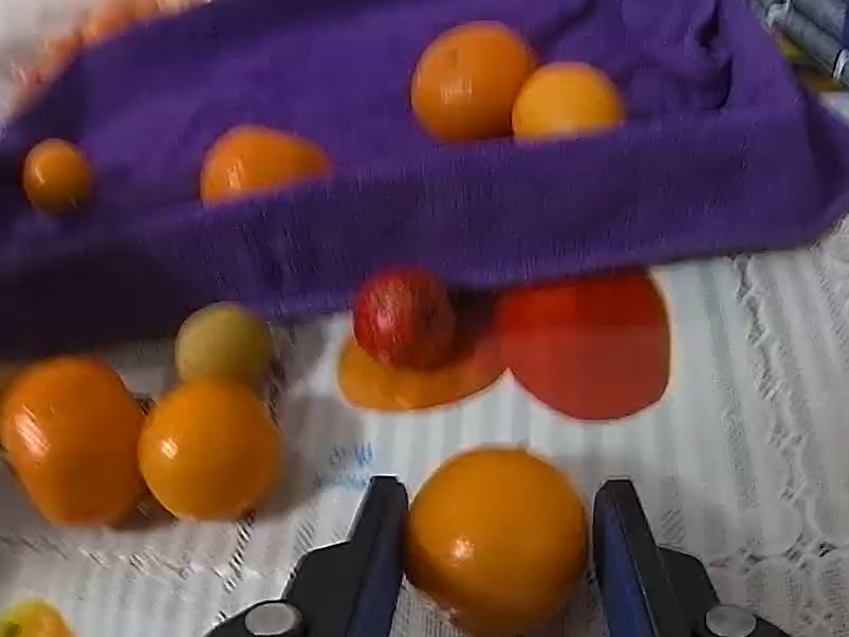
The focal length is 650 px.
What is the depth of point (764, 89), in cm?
15.6
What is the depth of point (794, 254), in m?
0.160
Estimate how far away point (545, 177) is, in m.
0.150
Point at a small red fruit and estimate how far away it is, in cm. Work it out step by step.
Position in the image: (405, 322)
Opposite edges: (352, 318), (455, 318)
Apparent size = 455 - 352 = 103 px
Real size ≈ 2.4 cm
Distance from the camera = focal length × real size / apparent size = 650 × 2.4 / 103 = 15.1 cm
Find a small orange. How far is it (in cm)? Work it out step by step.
Position in the image: (493, 546)
Opposite edges: (405, 541), (587, 541)
Apparent size = 587 - 405 = 182 px
Real size ≈ 3.0 cm
Distance from the camera = focal length × real size / apparent size = 650 × 3.0 / 182 = 10.7 cm
